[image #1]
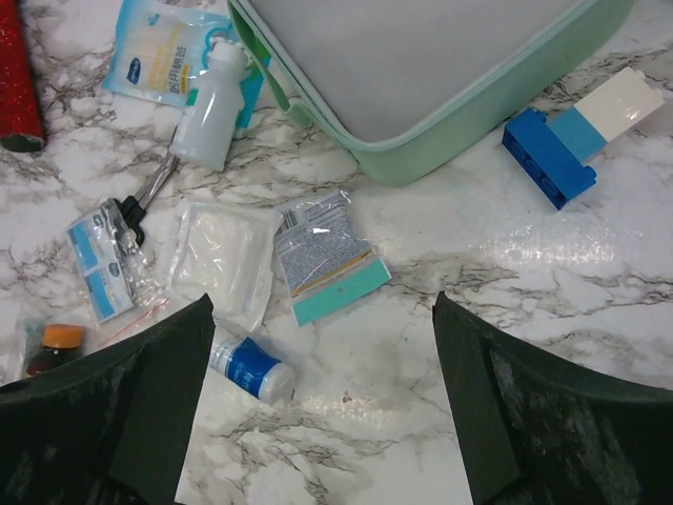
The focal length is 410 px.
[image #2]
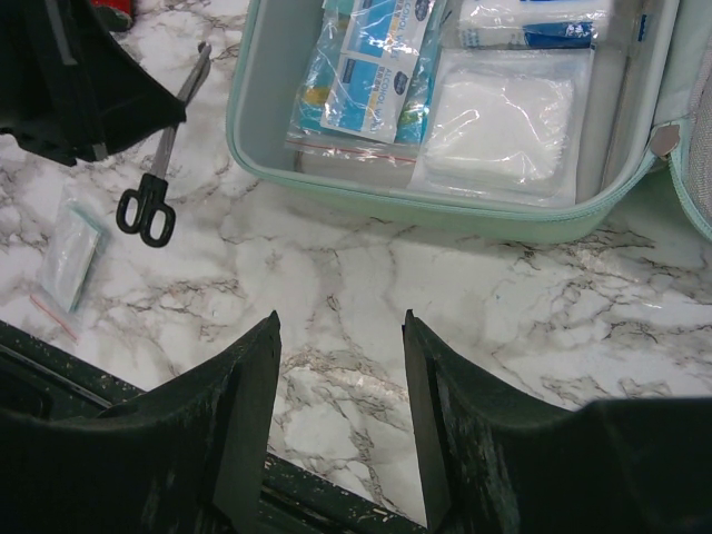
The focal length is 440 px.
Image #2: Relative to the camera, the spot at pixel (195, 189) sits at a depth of 38 centimetres.
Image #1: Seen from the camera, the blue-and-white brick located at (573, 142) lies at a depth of 25 centimetres.
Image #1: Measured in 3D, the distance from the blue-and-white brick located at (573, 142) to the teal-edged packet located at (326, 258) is 18 centimetres.
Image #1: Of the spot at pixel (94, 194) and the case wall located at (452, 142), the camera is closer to the case wall located at (452, 142).
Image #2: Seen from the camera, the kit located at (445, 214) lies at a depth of 23 centimetres.
